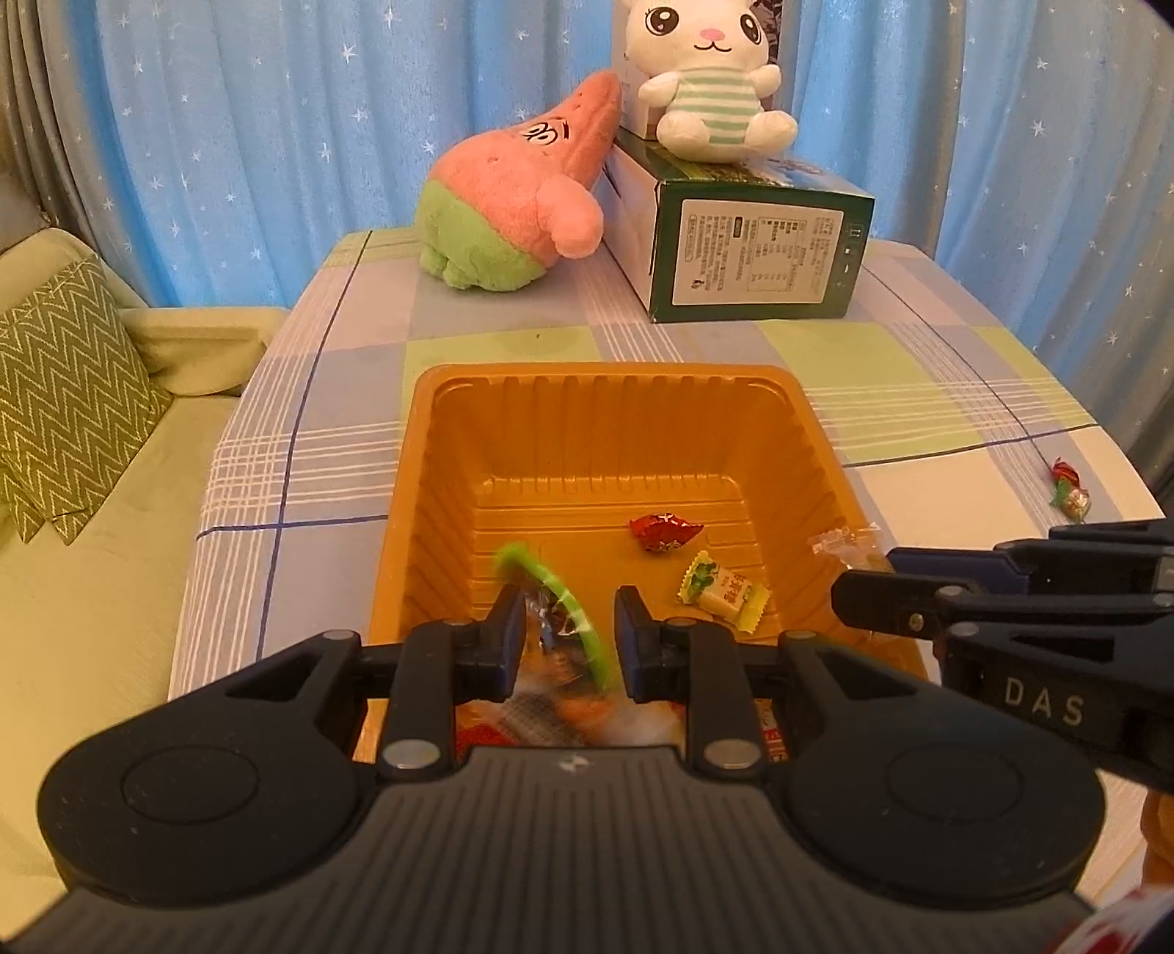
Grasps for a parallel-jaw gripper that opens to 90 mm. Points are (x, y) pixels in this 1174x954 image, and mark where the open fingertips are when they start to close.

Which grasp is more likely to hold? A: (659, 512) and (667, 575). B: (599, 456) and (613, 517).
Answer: A

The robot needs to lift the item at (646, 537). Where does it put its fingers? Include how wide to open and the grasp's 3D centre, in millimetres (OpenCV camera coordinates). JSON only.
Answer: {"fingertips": [[643, 505], [682, 580]], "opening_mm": 52, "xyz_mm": [48, 41, 292]}

